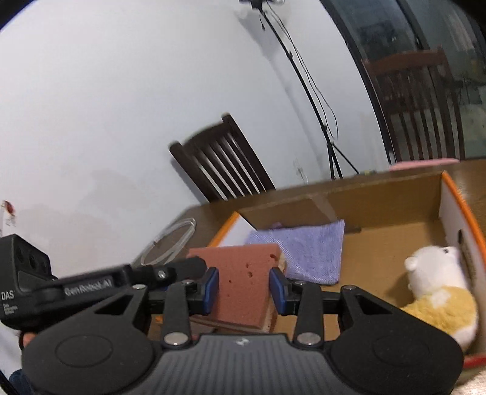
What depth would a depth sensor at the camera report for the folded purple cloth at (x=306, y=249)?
About 29.4 centimetres
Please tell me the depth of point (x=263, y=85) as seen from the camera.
About 129.8 centimetres
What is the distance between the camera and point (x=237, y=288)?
About 14.7 centimetres
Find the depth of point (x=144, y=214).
About 69.1 centimetres
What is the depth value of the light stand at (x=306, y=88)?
About 126.9 centimetres
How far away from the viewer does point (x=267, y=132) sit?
About 127.3 centimetres
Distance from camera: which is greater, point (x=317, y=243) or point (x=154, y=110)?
Point (x=154, y=110)
